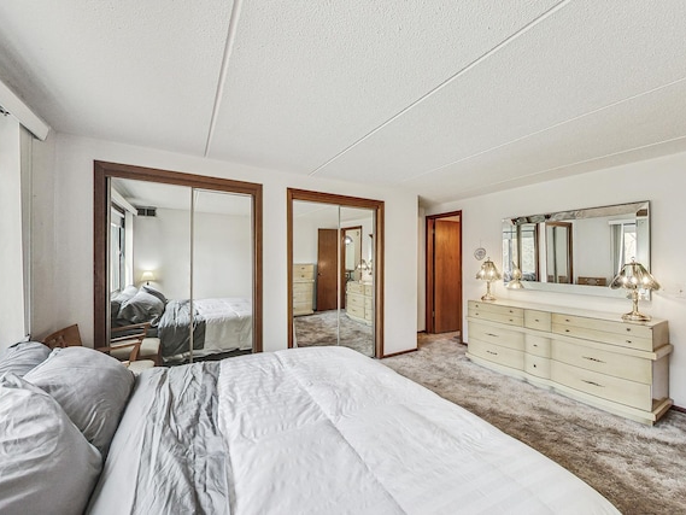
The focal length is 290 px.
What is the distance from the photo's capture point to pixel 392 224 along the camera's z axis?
4.20 m

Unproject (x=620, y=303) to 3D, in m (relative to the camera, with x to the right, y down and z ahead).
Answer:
(2.99, 0.49, 3.00)

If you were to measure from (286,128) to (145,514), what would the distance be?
2.27m

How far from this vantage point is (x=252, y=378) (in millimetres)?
1741

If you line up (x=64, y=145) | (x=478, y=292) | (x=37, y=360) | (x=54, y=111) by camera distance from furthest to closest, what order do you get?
(x=478, y=292), (x=64, y=145), (x=54, y=111), (x=37, y=360)

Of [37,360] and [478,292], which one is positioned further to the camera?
[478,292]

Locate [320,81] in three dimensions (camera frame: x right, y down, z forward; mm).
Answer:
(-123, -1005, 1676)

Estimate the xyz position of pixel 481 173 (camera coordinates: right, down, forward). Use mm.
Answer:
(1631, -983, 3332)

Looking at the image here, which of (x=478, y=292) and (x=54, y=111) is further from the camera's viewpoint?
(x=478, y=292)

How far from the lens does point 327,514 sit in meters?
0.82

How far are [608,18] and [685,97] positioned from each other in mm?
1122

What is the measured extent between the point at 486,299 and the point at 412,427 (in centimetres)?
335

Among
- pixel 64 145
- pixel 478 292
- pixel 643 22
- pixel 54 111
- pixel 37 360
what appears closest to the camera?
pixel 643 22

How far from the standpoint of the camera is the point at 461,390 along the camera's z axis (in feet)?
10.1

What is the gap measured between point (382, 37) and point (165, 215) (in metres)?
2.65

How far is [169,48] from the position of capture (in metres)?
1.47

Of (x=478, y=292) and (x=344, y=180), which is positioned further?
(x=478, y=292)

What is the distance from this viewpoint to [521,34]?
1275mm

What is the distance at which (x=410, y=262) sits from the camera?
4.33 meters

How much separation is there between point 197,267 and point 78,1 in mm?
2232

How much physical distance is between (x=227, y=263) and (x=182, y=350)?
3.17 ft

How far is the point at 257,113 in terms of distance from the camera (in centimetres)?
210

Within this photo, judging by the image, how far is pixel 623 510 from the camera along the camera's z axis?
1550 millimetres
